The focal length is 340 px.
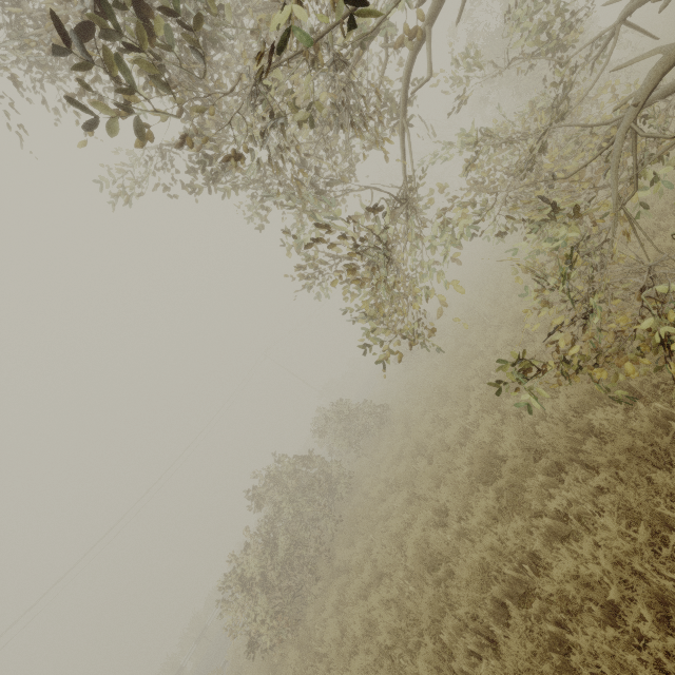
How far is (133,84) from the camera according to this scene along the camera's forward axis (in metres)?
1.94

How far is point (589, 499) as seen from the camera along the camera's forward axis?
4.14 meters

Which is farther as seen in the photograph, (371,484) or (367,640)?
(371,484)

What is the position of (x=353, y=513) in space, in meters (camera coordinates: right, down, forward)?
(0.51, 5.49, 10.55)

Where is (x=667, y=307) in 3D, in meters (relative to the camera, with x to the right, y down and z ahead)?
(2.49, -0.23, 2.55)

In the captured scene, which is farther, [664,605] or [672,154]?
[672,154]

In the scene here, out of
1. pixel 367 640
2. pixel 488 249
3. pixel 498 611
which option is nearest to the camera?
pixel 498 611

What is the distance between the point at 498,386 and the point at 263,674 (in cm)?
1158

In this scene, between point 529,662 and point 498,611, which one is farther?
point 498,611

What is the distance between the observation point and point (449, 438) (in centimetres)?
814

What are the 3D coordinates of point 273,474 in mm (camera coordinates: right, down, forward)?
(-2344, 5017, 12398)

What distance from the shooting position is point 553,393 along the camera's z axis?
5.69m

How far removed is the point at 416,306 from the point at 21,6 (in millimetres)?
4878

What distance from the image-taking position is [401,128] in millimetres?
4125

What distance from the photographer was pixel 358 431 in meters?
15.6

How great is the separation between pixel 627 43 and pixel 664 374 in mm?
15151

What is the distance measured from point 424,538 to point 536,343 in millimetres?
4816

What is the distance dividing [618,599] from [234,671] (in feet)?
48.2

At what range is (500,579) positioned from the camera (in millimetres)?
4379

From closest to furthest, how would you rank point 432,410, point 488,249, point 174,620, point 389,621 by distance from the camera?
point 389,621 < point 432,410 < point 488,249 < point 174,620

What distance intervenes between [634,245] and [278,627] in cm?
1205

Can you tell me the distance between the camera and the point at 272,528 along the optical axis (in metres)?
11.7
